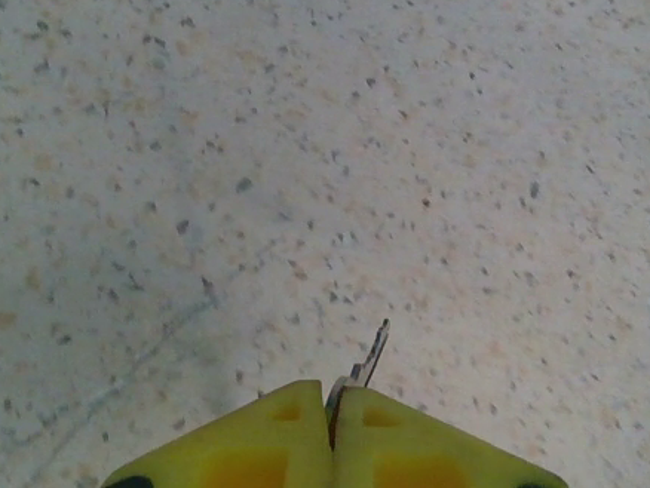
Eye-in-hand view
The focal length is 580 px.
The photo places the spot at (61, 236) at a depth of 0.130 m.
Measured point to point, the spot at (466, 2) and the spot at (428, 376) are 0.117 m apart.
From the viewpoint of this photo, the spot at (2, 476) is 0.122 m away.
